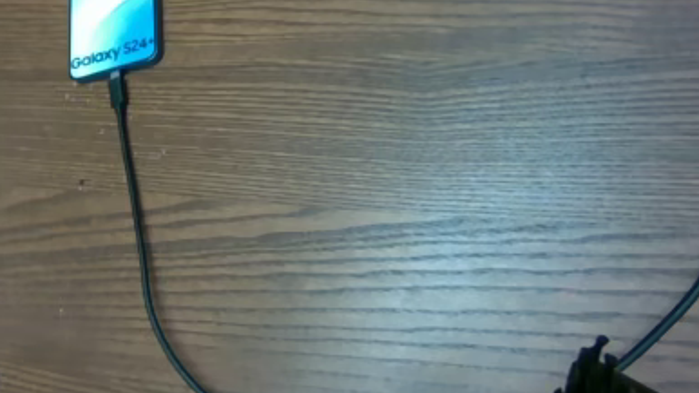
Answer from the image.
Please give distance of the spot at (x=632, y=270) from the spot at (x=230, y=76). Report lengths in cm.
25.3
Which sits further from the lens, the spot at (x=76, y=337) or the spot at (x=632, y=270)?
spot at (x=76, y=337)
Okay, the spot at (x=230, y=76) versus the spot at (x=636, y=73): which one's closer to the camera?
spot at (x=636, y=73)
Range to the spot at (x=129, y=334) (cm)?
36.0
